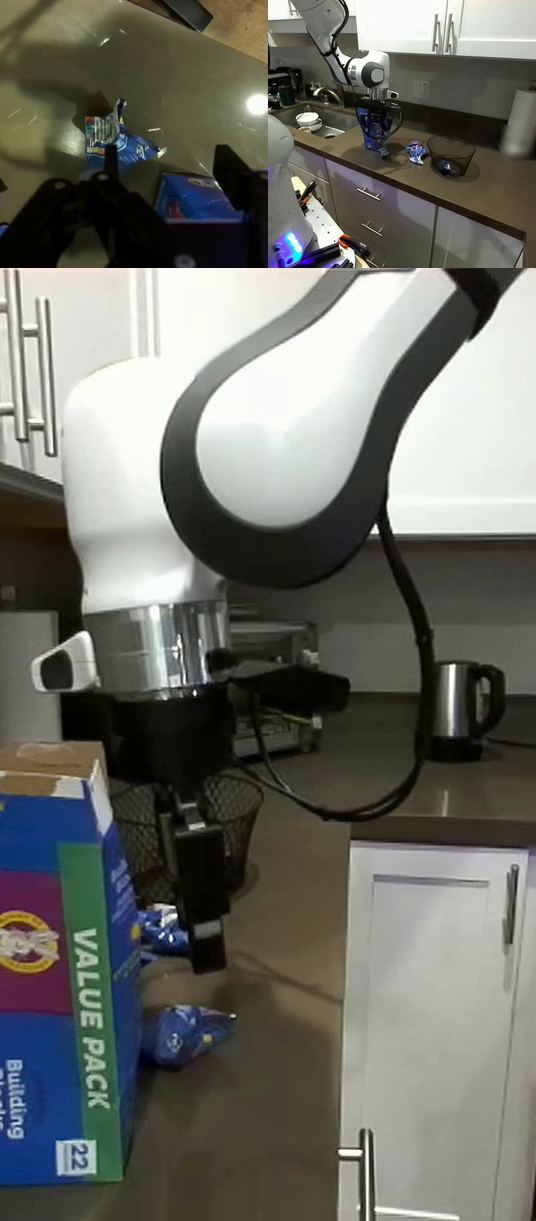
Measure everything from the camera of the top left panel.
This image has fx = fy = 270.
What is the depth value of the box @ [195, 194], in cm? I'd estimate 23.5 centimetres.
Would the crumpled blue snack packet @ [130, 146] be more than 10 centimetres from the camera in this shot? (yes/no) Yes.
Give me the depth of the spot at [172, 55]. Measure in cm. Around 25.2 centimetres.
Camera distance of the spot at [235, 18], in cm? 115.5 centimetres, roughly.
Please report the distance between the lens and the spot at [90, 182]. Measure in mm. 122 millimetres, roughly.
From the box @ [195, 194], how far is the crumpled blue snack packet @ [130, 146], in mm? ~68 millimetres
